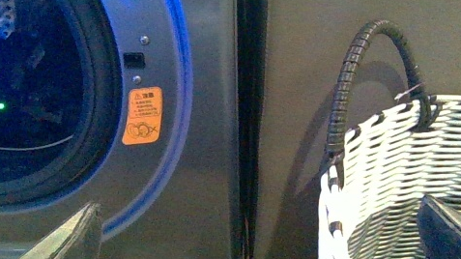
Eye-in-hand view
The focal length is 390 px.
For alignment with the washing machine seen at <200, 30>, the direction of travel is left.
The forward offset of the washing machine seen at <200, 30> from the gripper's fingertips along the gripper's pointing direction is 9 inches.
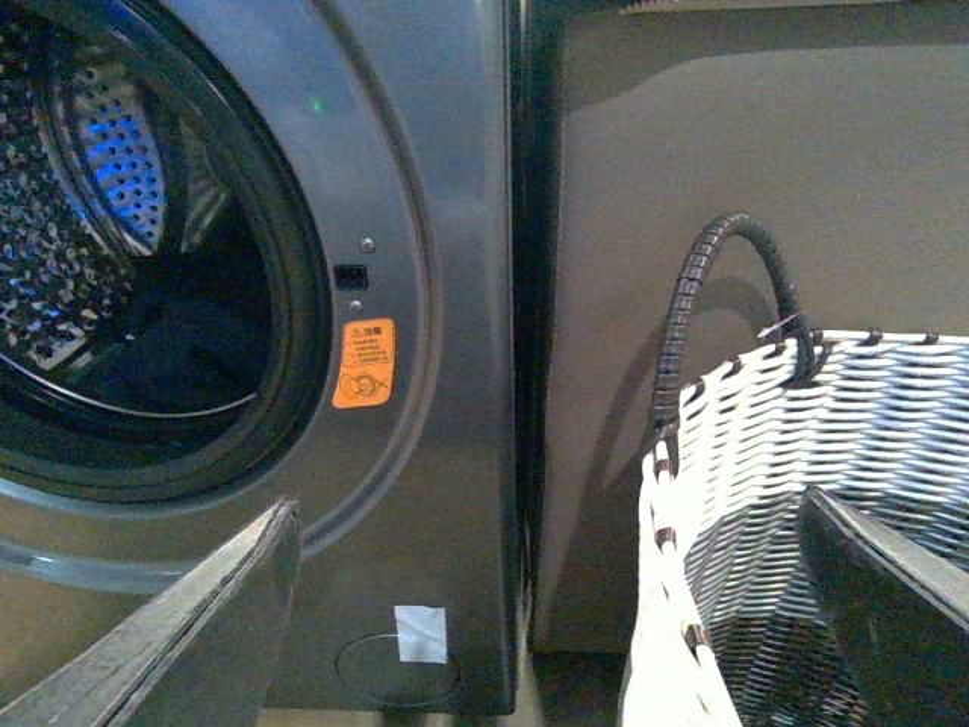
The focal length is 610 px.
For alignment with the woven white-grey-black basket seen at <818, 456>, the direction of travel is right.
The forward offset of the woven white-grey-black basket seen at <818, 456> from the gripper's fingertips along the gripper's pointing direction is 9 inches.
